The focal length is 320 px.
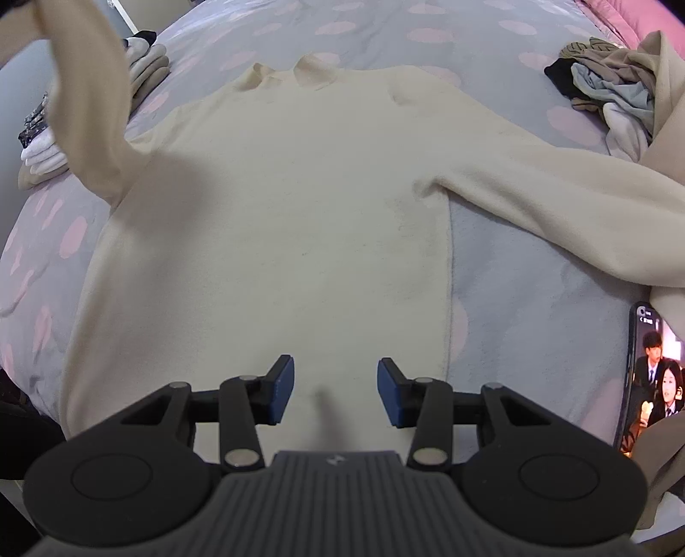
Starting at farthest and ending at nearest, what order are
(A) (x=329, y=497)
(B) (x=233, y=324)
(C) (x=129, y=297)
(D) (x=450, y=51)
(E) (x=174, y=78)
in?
1. (E) (x=174, y=78)
2. (D) (x=450, y=51)
3. (C) (x=129, y=297)
4. (B) (x=233, y=324)
5. (A) (x=329, y=497)

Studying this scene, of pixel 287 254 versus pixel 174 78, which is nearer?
pixel 287 254

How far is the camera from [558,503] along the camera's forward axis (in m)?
0.037

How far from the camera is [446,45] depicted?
1.137 feet

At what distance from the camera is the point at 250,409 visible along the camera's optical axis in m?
0.077

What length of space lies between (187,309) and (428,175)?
0.232 m

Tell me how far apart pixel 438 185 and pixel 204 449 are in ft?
0.885

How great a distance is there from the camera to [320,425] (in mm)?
195

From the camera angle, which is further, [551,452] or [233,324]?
[233,324]

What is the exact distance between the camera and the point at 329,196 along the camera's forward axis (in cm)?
26.5

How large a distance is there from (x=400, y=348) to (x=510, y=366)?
0.076m

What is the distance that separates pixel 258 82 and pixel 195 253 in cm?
27.0

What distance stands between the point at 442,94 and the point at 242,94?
26.4 cm

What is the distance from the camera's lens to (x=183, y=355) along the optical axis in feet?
0.764

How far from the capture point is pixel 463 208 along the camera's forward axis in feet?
0.769

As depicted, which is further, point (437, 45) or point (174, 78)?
point (174, 78)

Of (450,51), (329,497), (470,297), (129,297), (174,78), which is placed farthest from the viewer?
(174,78)

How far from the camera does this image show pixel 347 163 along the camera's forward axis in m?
0.277

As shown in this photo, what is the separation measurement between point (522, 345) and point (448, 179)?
139mm

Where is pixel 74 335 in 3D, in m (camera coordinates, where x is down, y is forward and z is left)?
(0.055, 0.268, 0.302)

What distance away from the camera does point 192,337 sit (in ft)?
0.779

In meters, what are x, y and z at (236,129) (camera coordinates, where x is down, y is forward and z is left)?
(-0.190, 0.338, 0.124)

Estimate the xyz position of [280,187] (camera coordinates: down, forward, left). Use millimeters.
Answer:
(-92, 280, 55)
